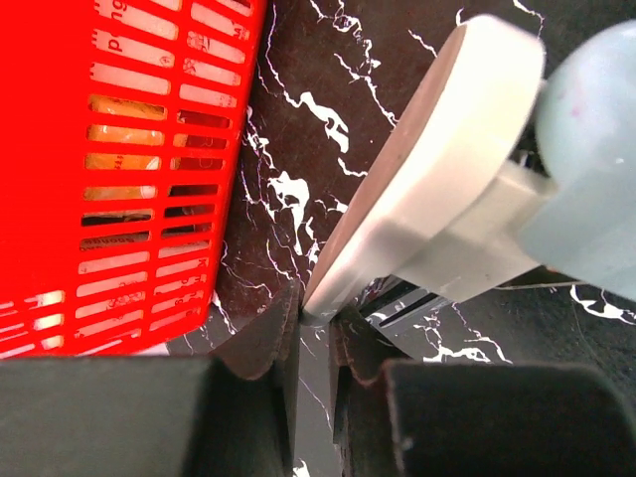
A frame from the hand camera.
viewer distance to the spot at pixel (306,86): 24.3 centimeters.
direct distance the spot at pixel (33,35)–the spot at pixel (363,177): 16.6 centimeters.
the spot at pixel (82,351) z-depth: 23.8 centimeters.
lens-to-spot at pixel (491,350) distance: 17.9 centimeters.
the spot at pixel (33,35) z-depth: 16.4 centimeters.
range to the spot at pixel (560,425): 3.0 centimeters.
the spot at pixel (363,177) vs the spot at pixel (259,29) farther: The spot at pixel (259,29).
